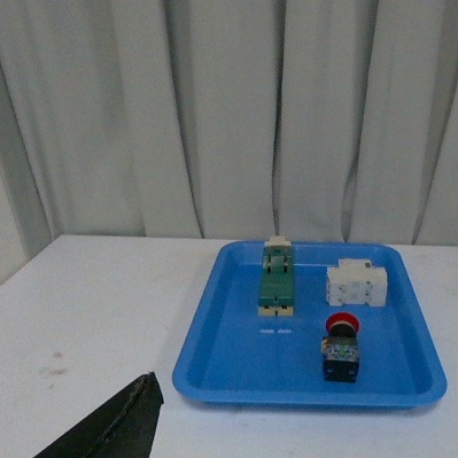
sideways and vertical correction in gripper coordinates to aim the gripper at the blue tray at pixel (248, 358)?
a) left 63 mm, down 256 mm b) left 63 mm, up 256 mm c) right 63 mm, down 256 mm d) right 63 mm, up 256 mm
a
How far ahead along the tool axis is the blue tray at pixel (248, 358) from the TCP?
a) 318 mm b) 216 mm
a
